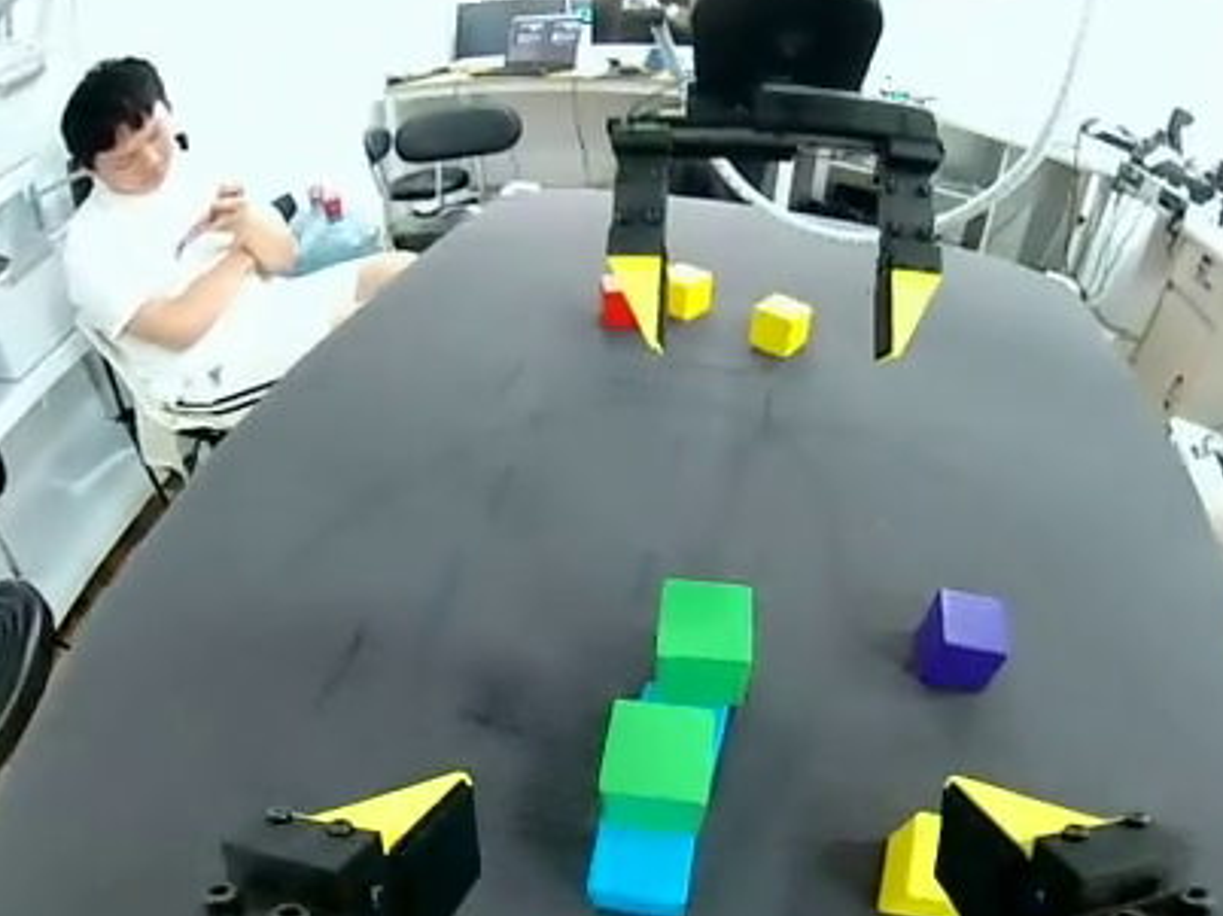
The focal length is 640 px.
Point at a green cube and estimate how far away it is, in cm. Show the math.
Location: (707, 631)
Edge pixels: (657, 640), (751, 645)
Size in the image = √((751 − 657)² + (645 − 640)²) = 94 px
Physical size ≈ 3.0 cm
Depth = focal length × physical size / size in the image = 640 × 3.0 / 94 = 20.4 cm
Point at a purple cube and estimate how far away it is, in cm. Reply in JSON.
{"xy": [962, 643], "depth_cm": 24.5}
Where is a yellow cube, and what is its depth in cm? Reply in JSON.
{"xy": [780, 324], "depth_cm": 41.4}
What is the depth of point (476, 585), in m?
0.282
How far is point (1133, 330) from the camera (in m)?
1.774
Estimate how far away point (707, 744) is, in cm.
17.9
